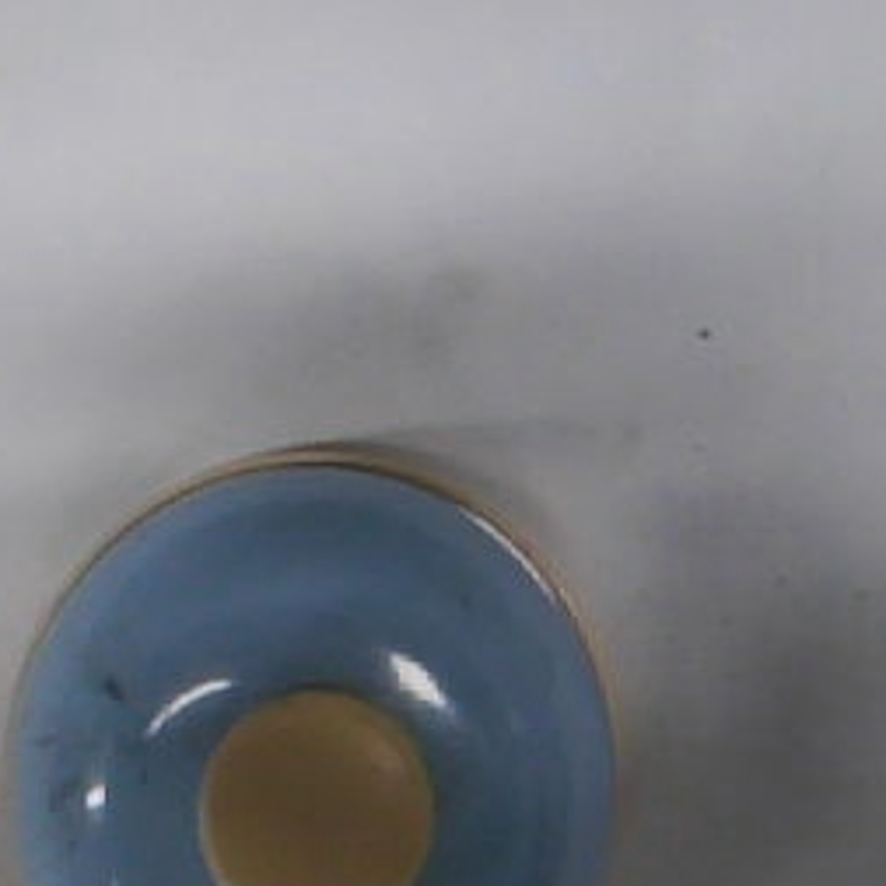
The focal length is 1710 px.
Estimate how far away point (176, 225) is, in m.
0.202
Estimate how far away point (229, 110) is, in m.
0.204
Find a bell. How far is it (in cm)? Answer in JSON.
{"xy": [316, 779], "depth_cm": 15.2}
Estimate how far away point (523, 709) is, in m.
0.161
